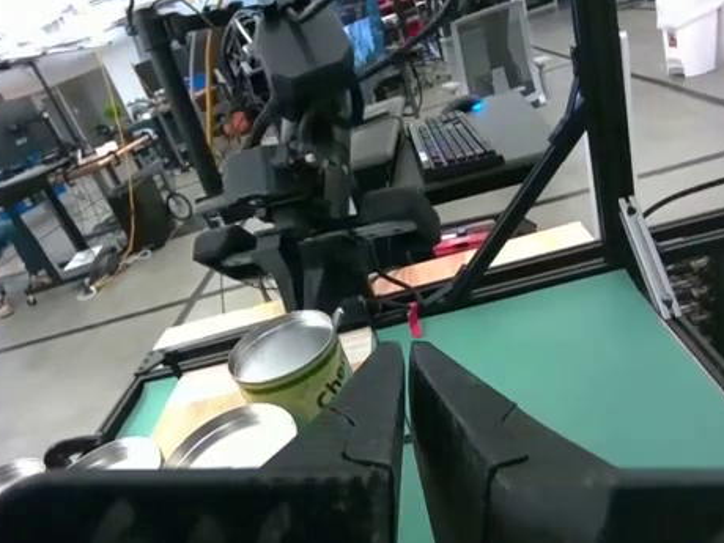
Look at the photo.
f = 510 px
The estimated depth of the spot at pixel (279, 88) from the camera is 33.8 centimetres.
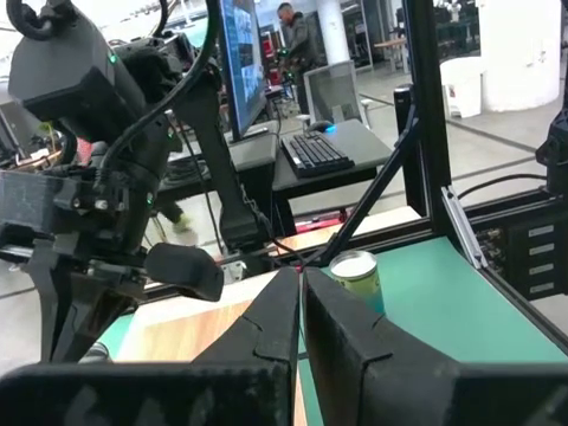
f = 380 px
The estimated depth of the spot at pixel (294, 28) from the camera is 450.7 centimetres.
